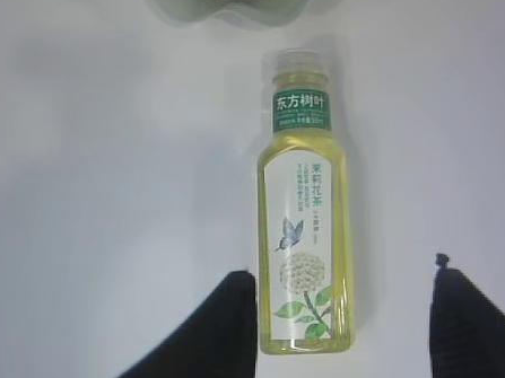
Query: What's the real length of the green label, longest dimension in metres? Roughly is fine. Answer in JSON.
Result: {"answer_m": 0.04}
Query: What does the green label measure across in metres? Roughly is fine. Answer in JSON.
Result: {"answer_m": 0.03}
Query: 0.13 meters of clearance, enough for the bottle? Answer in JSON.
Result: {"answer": true}
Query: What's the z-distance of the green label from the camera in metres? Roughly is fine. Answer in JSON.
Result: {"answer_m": 0.38}
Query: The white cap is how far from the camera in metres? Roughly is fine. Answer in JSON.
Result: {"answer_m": 0.39}
